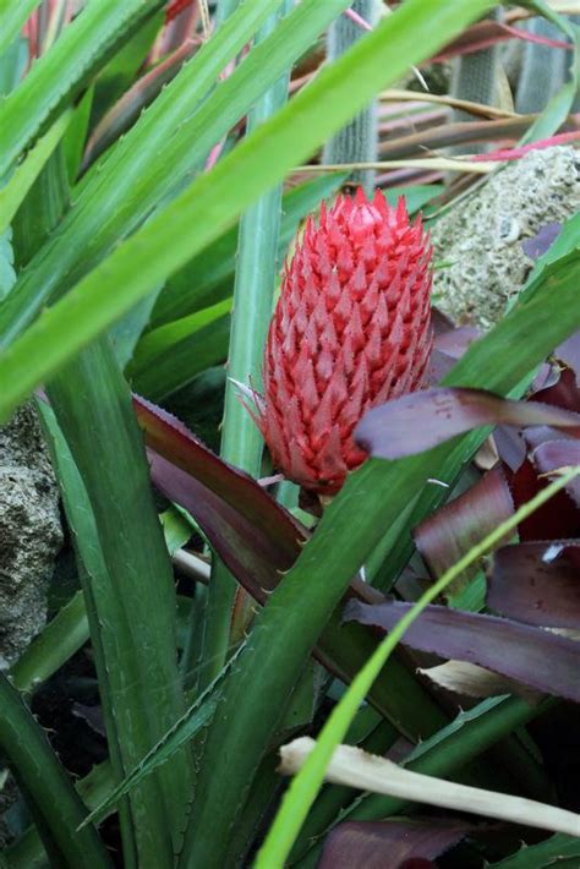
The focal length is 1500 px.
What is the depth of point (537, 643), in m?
0.613
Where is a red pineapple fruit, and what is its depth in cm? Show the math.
Pixel: (343, 335)
Endpoints: (299, 482), (382, 193)
Span in pixels = √((382 - 299)² + (482 - 193)²) = 301 px
Physical span ≈ 13.3 cm
Distance from the camera = focal length · physical span / span in pixels = 1500 · 13.3 / 301 = 66.3 cm
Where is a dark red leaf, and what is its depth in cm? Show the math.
Pixel: (249, 533)
Endpoints: (133, 400), (395, 716)
Span in pixels = √((395 - 133)² + (716 - 400)²) = 410 px
Physical span ≈ 17.7 cm
Distance from the camera = focal length · physical span / span in pixels = 1500 · 17.7 / 410 = 64.8 cm
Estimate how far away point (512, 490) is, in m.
0.682
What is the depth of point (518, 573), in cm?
62.0
